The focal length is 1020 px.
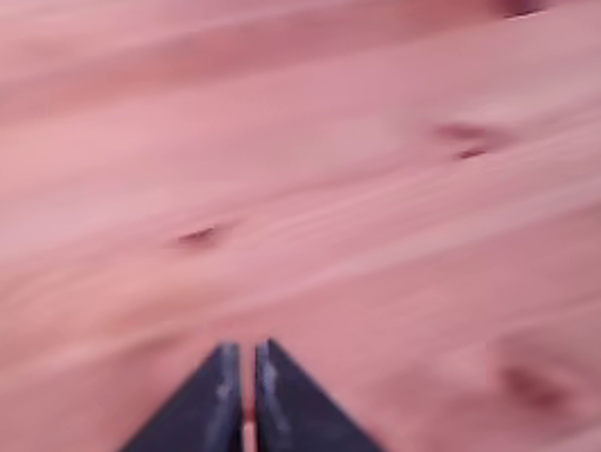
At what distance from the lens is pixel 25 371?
1.170ft

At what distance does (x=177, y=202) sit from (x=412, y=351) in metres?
0.117

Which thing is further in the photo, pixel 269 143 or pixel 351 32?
pixel 351 32

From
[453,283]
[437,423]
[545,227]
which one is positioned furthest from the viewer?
[545,227]

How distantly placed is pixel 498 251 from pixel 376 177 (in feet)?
0.204

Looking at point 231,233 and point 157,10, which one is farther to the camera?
point 157,10

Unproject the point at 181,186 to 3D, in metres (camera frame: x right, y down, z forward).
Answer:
(-0.051, -0.017, 0.437)

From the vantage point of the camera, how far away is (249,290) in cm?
39.8

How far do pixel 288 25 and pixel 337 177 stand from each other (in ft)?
0.405

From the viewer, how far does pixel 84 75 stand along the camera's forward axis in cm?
48.7

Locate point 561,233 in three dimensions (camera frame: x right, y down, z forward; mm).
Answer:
(108, 3, 441)

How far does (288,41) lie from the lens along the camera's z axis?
527 millimetres

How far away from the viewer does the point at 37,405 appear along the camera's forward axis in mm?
347

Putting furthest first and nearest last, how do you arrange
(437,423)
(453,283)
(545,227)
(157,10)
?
1. (157,10)
2. (545,227)
3. (453,283)
4. (437,423)

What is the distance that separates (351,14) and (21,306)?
26.2 cm

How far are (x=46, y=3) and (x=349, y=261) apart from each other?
23.5 cm

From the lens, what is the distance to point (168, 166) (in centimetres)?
44.5

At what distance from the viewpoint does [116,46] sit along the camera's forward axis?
19.98 inches

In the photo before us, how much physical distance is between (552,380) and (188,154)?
0.178 meters

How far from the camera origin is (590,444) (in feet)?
1.196

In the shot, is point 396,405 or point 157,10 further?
point 157,10

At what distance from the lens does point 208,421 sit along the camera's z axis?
0.104 meters

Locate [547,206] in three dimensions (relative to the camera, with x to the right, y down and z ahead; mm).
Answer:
(106, -9, 453)
